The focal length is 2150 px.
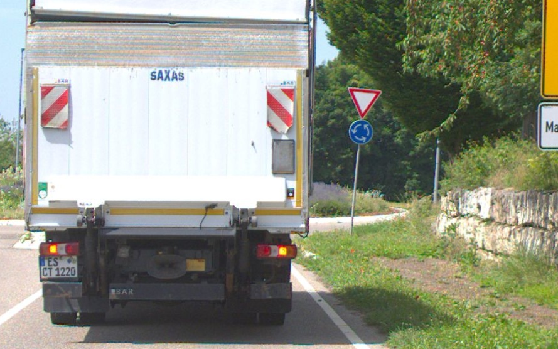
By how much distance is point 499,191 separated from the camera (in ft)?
121

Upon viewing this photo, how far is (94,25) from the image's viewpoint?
61.4 ft

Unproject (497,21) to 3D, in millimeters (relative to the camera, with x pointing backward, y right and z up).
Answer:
(-27627, 2800, 1950)

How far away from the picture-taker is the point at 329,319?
76.0ft

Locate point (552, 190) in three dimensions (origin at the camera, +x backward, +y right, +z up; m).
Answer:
(-31.69, 4.02, -0.23)

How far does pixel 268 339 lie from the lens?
20395 millimetres

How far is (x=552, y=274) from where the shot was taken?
96.5 ft

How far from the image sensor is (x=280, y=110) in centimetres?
1872

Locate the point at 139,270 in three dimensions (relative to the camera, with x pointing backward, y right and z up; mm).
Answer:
(-18955, -1233, -846)

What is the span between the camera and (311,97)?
18.7 metres

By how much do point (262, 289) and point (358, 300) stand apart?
7.45 metres

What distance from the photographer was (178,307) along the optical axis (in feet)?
70.4

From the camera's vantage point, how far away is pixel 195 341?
1971cm

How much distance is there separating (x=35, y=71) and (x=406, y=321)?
17.3 ft
